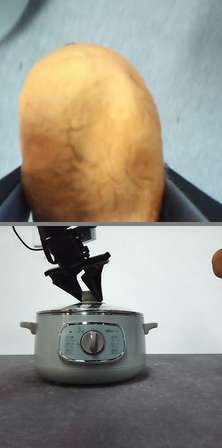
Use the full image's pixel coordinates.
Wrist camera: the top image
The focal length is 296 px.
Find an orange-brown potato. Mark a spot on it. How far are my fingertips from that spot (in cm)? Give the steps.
Where the fingertips would meet: at (101, 182), depth ~ 12.3 cm
Orange-brown potato: at (90, 152), depth ~ 9.0 cm
Forward = object depth - fingertip depth = 9.0 - 12.3 = -3.3 cm
Right of the fingertips ~ -0.3 cm
Down from the fingertips ~ -1.7 cm
Distance = sqrt(forward**2 + right**2 + down**2) = sqrt((-3.3)**2 + (-0.3)**2 + (-1.7)**2) = 3.7 cm
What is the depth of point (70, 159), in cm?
9.0
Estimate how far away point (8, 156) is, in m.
0.37
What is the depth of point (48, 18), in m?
0.36
